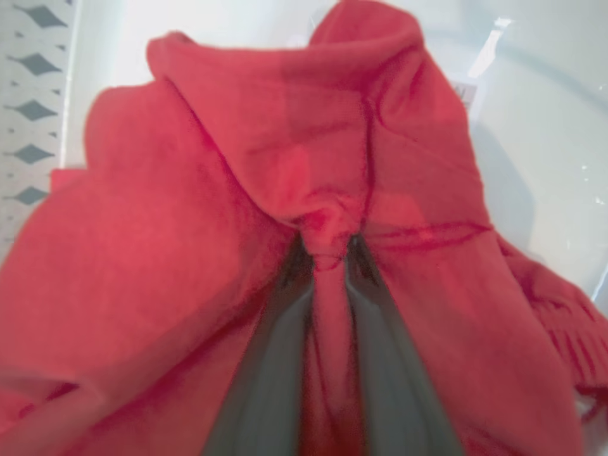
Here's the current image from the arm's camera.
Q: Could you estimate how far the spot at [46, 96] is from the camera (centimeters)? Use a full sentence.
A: In camera coordinates, the spot at [46, 96] has a depth of 10.6 centimeters.
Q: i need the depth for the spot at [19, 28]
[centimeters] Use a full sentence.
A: The distance from the camera to the spot at [19, 28] comes out to 9.2 centimeters.
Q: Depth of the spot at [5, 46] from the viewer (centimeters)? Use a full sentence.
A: The distance from the camera to the spot at [5, 46] comes out to 9.0 centimeters.
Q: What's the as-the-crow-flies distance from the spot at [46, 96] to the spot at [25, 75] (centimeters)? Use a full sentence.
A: The segment joining the spot at [46, 96] and the spot at [25, 75] has a length of 0.9 centimeters.
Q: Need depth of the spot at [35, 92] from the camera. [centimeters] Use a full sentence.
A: The range from the camera to the spot at [35, 92] is 10.2 centimeters.
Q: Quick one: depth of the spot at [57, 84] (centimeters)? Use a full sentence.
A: The spot at [57, 84] lies at roughly 10.7 centimeters from the camera.
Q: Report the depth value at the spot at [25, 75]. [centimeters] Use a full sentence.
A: In camera coordinates, the spot at [25, 75] has a depth of 9.8 centimeters.
